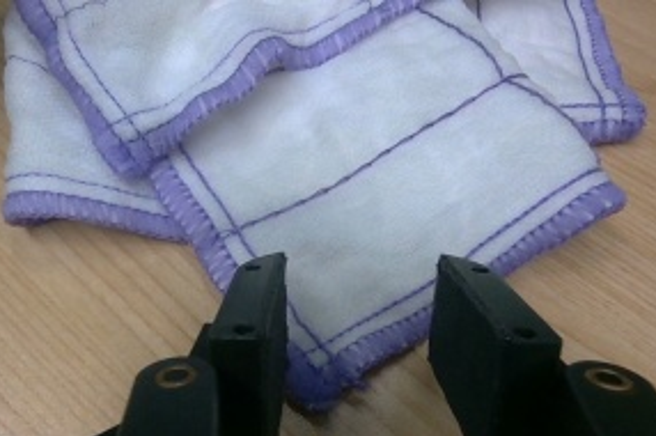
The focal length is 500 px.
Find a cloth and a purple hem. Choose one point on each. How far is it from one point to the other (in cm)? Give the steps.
Cloth: at (397, 154), depth ≈ 12.8 cm
Purple hem: at (33, 207), depth ≈ 11.4 cm
Gap across the image ≈ 8.7 cm
Depth gap = 12.8 - 11.4 = 1.4 cm
Total distance = sqrt(gap across the image^2 + depth gap^2) = sqrt(8.7^2 + 1.4^2) = 8.8 cm
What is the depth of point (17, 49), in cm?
12.9
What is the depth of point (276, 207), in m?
0.125
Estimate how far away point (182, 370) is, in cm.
6.8
